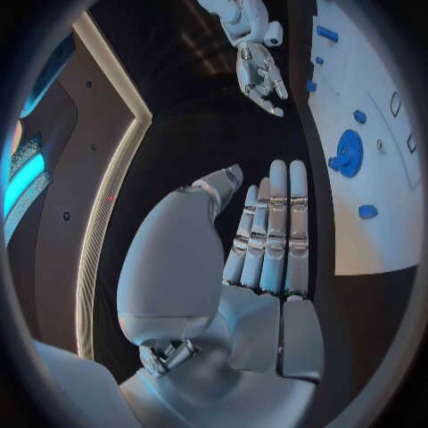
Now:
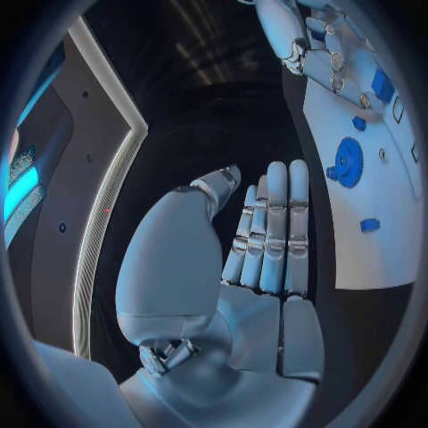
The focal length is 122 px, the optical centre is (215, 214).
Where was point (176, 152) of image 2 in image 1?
[181, 140]
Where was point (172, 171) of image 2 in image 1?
[176, 160]
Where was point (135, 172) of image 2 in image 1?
[140, 161]
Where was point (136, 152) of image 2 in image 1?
[141, 141]
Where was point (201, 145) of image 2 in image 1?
[205, 134]
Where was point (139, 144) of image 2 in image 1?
[143, 132]
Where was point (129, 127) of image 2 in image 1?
[133, 116]
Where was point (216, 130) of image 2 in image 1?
[221, 120]
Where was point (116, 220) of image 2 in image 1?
[120, 208]
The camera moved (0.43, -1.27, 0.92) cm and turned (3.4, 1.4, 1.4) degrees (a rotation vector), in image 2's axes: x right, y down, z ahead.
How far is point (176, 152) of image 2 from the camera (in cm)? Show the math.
Match in image 1: (181, 140)
Lens distortion: too large to triangulate
Estimated depth ≈ 97.5 cm
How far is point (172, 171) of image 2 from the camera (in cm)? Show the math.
Match in image 1: (176, 160)
Lens distortion: too large to triangulate
Estimated depth ≈ 90.4 cm
